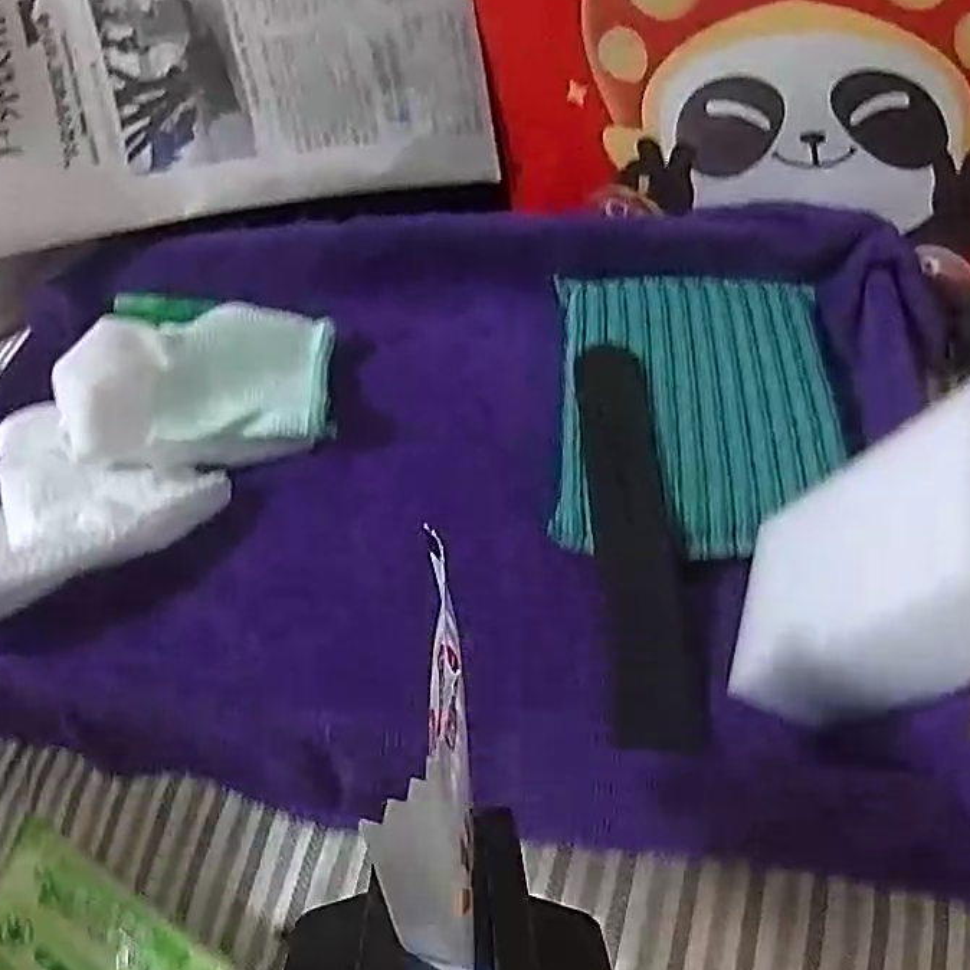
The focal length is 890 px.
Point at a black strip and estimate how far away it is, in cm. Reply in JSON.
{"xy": [638, 550], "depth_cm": 23.2}
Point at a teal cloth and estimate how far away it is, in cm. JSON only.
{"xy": [695, 413], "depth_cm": 25.1}
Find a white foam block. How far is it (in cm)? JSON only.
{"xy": [904, 564], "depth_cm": 15.6}
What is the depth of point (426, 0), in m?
0.255
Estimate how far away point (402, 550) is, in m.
0.266
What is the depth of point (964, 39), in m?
0.200
